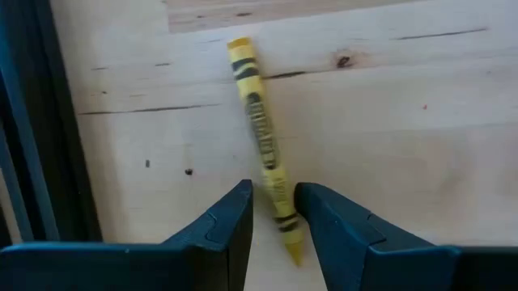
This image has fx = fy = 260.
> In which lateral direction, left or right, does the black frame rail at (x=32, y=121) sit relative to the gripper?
Left, as far as I can tell.
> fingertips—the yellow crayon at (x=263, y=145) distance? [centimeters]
2.8 cm in a straight line.
